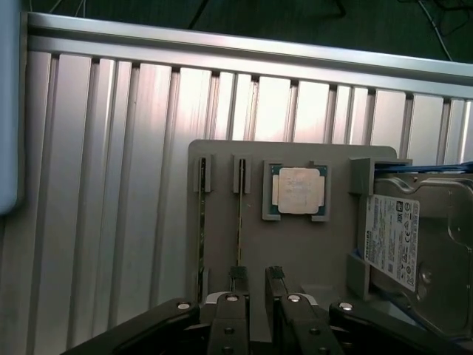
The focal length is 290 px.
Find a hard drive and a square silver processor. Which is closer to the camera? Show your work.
Hard drive: pixel (414, 251), depth ~ 19.6 cm
Square silver processor: pixel (298, 189), depth ~ 27.3 cm
Compare the depths: 19.6 < 27.3
Answer: hard drive
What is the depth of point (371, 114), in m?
0.296
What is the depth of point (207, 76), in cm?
29.1
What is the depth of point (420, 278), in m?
0.189
